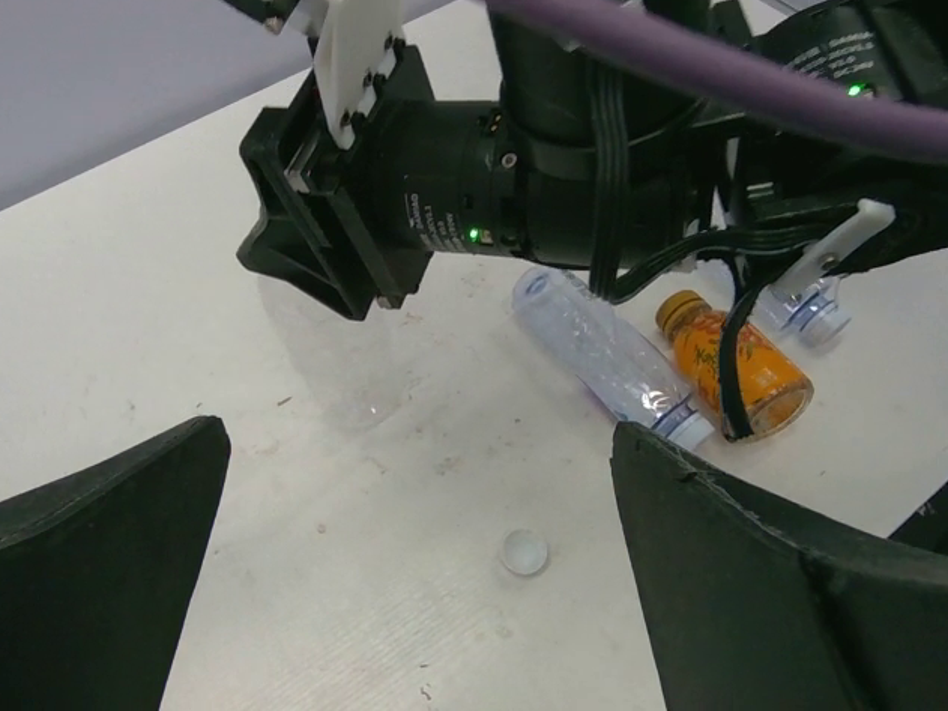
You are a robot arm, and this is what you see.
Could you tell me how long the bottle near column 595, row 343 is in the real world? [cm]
19.5
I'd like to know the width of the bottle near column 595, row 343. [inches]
2.2
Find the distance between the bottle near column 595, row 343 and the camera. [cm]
50.4
